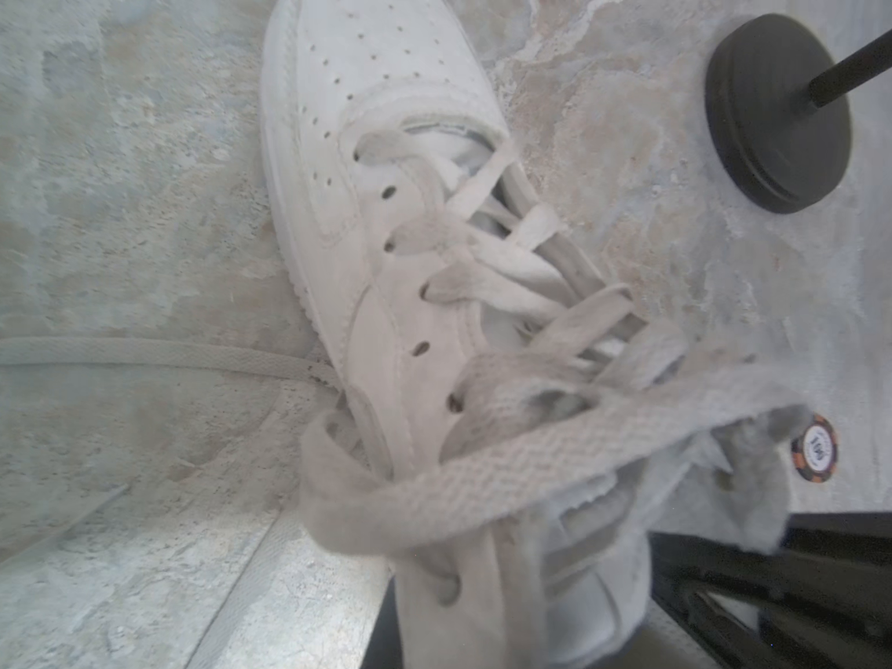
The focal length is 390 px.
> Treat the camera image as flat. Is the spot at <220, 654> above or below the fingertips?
below
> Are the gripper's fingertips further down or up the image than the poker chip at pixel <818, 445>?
down
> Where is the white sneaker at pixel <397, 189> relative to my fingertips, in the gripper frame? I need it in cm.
left: 0.7 cm, then up: 8.0 cm, then forward: 5.4 cm
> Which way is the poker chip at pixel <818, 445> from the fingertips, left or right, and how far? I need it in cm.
right: 24.0 cm
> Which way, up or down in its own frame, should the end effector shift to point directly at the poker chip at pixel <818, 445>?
down
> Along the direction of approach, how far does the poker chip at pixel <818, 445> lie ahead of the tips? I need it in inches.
~5.0 in
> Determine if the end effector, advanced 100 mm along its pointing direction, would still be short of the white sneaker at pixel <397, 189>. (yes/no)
no
